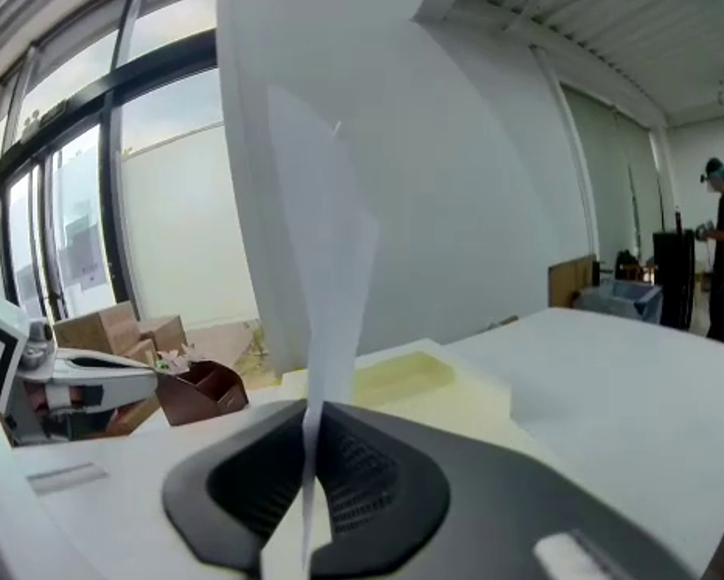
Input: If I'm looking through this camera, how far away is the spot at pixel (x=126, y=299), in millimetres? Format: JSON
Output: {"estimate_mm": 1030}
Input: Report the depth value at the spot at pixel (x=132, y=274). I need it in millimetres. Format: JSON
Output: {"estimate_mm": 1087}
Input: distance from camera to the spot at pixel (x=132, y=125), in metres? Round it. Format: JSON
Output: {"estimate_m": 0.95}
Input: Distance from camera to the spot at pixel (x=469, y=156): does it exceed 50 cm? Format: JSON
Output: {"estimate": true}
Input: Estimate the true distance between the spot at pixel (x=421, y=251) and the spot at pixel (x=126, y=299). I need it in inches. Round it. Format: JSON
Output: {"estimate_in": 70}
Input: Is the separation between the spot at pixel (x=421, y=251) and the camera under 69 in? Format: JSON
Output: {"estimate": true}
